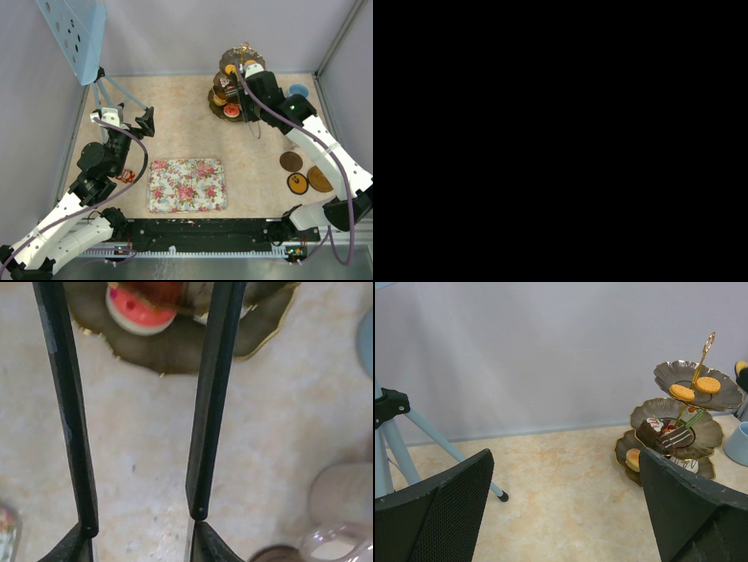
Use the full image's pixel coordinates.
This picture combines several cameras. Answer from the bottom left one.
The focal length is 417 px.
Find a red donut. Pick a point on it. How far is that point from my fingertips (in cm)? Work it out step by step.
Where the fingertips would meet: pixel (144, 528), depth ≈ 14.9 cm
Red donut: pixel (140, 305), depth ≈ 37.9 cm
Ahead = object depth − fingertip depth = 37.9 − 14.9 = 23.0 cm
Right of the fingertips ≈ -1.0 cm
Down from the fingertips ≈ -17.1 cm
Distance = √(ahead² + right² + down²) = √(23.0² + (-1.0)² + (-17.1)²) = 28.7 cm
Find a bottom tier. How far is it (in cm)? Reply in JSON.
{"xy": [170, 344], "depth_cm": 40.3}
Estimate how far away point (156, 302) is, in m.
0.380
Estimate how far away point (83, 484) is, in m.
0.122
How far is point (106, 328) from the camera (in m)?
0.386
